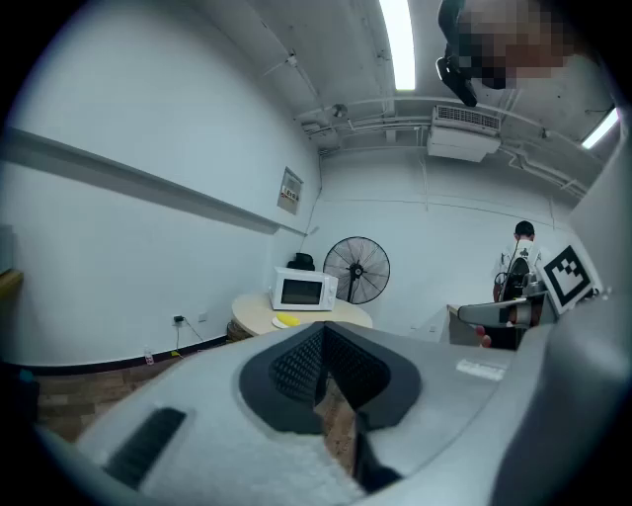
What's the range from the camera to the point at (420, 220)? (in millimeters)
1872 millimeters.
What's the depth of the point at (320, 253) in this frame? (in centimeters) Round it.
241 centimeters.
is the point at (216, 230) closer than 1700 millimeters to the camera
Yes.
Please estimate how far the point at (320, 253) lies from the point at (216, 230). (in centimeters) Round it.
154 centimeters.
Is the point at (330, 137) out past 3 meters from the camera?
No.
